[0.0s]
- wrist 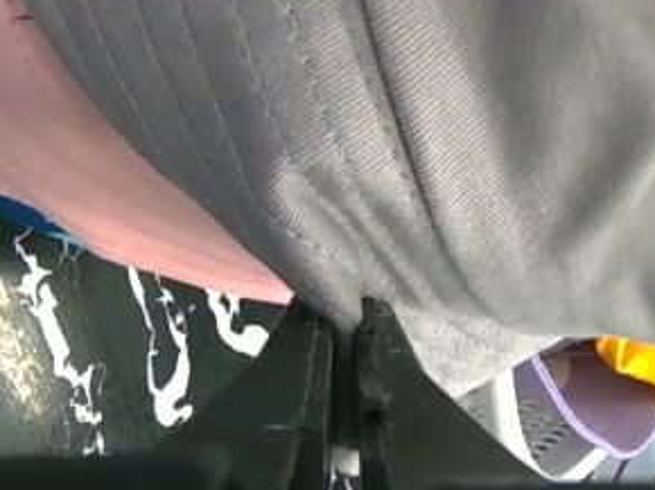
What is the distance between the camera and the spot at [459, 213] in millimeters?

115 mm

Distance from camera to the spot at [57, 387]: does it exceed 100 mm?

yes

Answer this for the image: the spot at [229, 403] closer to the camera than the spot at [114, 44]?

yes

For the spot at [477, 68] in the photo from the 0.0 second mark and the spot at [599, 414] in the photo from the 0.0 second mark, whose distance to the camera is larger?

the spot at [599, 414] in the photo from the 0.0 second mark

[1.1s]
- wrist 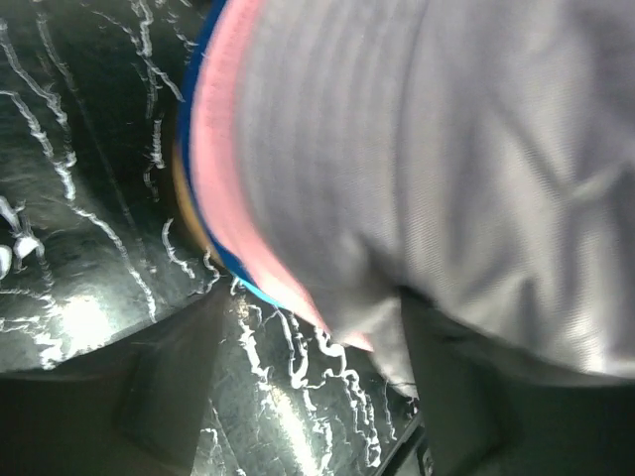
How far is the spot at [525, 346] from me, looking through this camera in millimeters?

114 mm

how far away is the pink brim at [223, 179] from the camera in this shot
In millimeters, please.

141 mm

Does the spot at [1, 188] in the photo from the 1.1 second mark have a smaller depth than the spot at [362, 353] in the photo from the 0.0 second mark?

no

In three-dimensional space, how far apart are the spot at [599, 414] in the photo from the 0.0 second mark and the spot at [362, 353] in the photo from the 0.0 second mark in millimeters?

377 mm

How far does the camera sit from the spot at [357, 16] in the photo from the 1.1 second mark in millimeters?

116 mm

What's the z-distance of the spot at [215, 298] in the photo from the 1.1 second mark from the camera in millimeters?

120 mm

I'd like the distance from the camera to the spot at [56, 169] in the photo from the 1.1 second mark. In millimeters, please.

187 mm

